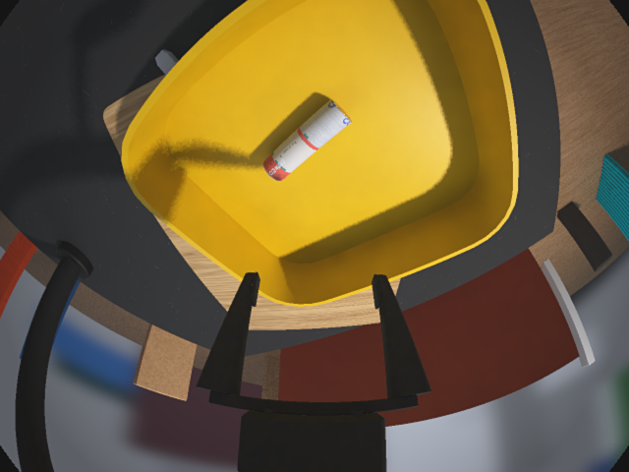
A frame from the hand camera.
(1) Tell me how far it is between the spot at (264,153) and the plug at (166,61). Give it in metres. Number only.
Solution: 0.110
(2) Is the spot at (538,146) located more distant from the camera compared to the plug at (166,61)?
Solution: Yep
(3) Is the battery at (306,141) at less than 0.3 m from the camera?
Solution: Yep
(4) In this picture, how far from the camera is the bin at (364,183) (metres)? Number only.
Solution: 0.197
